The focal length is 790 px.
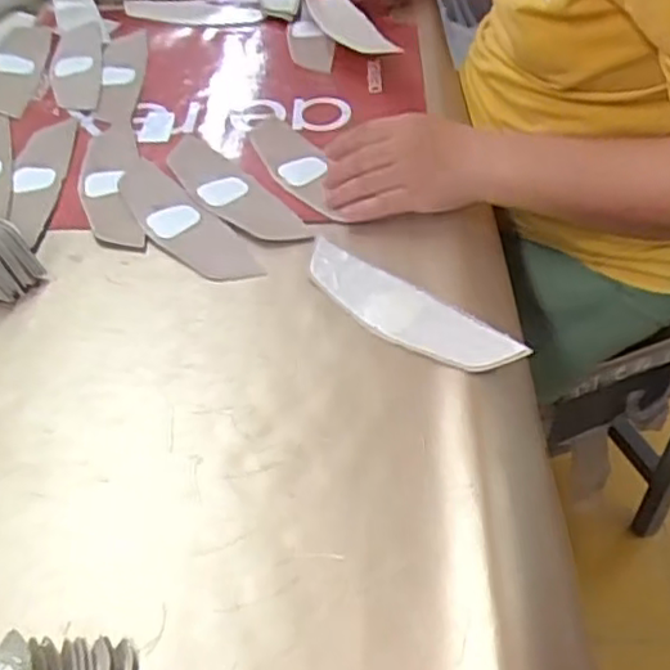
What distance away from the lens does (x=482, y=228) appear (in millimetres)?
613

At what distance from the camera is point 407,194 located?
58.7 centimetres

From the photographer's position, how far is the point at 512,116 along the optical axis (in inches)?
27.61

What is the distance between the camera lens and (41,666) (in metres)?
0.358

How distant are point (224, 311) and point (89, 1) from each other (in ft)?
1.785

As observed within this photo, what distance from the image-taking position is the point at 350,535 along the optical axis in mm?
428

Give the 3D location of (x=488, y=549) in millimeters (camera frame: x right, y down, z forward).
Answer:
(82, 115, 422)

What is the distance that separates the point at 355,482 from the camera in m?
0.453

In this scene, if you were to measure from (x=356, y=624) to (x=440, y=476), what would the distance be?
98mm

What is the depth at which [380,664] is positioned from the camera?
382 millimetres

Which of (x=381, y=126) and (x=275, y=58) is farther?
(x=275, y=58)

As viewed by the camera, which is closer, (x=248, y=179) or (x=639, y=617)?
(x=248, y=179)

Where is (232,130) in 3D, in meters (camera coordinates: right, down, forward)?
(-0.094, -0.187, 0.720)

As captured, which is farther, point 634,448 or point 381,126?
point 634,448

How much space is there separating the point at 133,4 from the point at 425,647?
0.792 metres

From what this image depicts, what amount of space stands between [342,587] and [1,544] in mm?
189

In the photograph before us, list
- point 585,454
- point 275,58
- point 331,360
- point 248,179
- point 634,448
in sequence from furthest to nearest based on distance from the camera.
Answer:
point 634,448 → point 585,454 → point 275,58 → point 248,179 → point 331,360

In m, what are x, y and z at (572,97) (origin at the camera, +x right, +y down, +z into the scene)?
(0.193, -0.193, 0.641)

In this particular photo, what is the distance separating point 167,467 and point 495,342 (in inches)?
8.67

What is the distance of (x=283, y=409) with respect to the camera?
0.490 m

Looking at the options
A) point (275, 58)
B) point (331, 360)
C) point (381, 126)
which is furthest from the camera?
point (275, 58)

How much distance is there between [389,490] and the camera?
0.447 metres

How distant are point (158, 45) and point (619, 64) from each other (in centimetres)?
49.0
